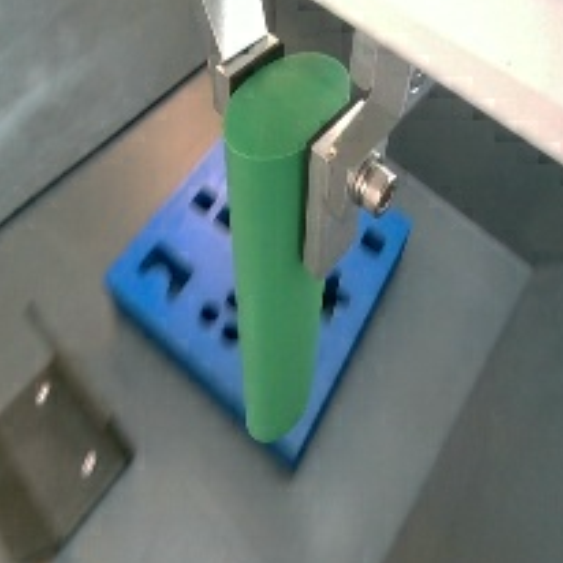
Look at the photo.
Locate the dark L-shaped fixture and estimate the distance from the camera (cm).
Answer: (42, 457), 37.9 cm
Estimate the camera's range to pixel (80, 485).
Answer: ~36.9 cm.
